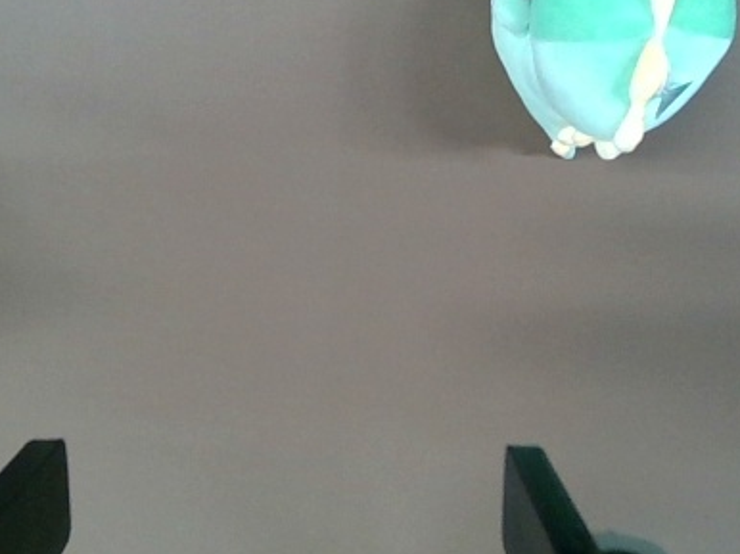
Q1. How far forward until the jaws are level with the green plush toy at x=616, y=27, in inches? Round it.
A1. 9 inches

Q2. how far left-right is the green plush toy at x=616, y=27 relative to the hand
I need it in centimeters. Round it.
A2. 15 centimeters to the right

